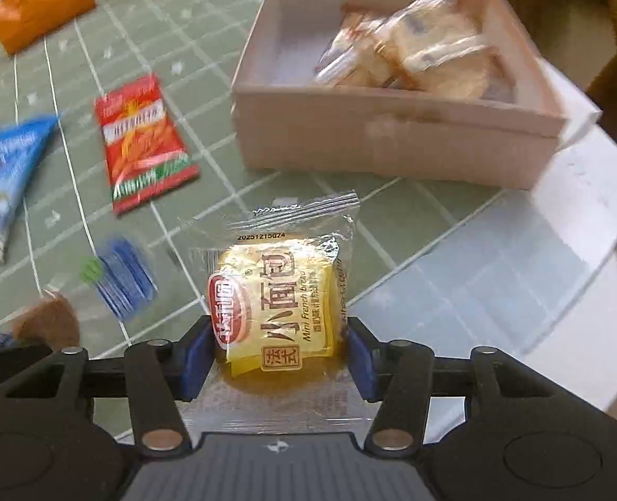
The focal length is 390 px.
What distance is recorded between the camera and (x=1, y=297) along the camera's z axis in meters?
0.22

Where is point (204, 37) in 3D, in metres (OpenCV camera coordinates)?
(-0.102, -0.214, 0.342)

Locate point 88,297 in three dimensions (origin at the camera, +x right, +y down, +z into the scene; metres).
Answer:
(-0.138, 0.031, 0.218)

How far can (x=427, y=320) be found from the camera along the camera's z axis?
0.668 feet

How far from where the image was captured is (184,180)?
0.25 metres

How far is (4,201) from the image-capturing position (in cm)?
23.8

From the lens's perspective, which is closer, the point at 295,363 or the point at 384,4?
the point at 295,363

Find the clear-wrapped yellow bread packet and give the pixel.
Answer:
[281,298]

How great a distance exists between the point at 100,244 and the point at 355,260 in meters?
0.17

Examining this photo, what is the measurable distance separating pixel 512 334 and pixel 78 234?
285 millimetres

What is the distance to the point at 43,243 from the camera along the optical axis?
238 mm

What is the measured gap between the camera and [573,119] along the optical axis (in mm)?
265

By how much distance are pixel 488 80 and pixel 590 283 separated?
0.15m

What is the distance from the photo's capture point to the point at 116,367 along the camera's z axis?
0.08 metres

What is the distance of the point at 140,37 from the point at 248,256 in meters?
0.37

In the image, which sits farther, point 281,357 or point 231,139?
point 231,139

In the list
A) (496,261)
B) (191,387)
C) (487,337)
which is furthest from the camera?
(496,261)

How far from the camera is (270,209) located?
0.24 metres
